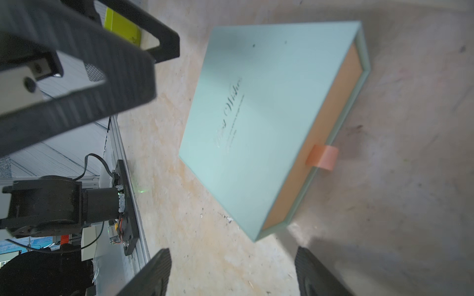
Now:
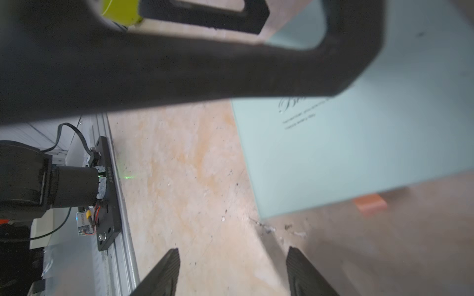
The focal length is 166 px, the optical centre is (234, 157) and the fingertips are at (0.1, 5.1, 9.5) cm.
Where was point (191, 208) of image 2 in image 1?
[181, 210]
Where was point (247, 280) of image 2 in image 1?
[220, 264]
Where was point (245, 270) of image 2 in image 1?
[218, 256]
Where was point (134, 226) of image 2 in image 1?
[147, 231]
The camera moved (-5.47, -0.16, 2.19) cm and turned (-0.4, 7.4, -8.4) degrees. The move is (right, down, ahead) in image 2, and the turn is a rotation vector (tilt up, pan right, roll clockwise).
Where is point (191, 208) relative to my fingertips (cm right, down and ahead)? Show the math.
Match in image 1: (181, 210)
Lens distortion: small
Corrected for the turn = (181, 210) rotated by (0.4, -7.4, 8.4) degrees = (149, 201)
Disparity in x = 149 - 191 = -42 px
Pixels from centre = 149 - 234 = -85 px
Depth = (focal length · move right - pixels from centre · move ahead) / disparity = (166 · (-5.47) - (-85) · 2.19) / (-42) = (-908.02 - (-186.15)) / (-42) = -721.87 / (-42) = 17.2 cm
Right of the camera ≈ -4.4 cm
Down from the camera ≈ 4.9 cm
From the fingertips = (right, down, depth) - fingertips = (-4.4, 4.9, 17.2) - (0.1, 5.1, 9.5) = (-4.5, -0.2, 7.7) cm
Between the fingers? no
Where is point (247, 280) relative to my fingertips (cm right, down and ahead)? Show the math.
Match in image 1: (220, 264)
Lens distortion: small
Corrected for the turn = (220, 264) rotated by (0.4, -7.4, 8.4) degrees = (182, 260)
Disparity in x = 182 - 247 = -65 px
Pixels from centre = 182 - 234 = -52 px
Depth = (focal length · move right - pixels from centre · move ahead) / disparity = (166 · (-5.47) - (-52) · 2.19) / (-65) = (-908.02 - (-113.88)) / (-65) = -794.14 / (-65) = 12.2 cm
Right of the camera ≈ 1.0 cm
Down from the camera ≈ 8.4 cm
From the fingertips = (right, down, depth) - fingertips = (1.0, 8.4, 12.2) - (0.1, 5.1, 9.5) = (0.9, 3.3, 2.7) cm
Between the fingers? no
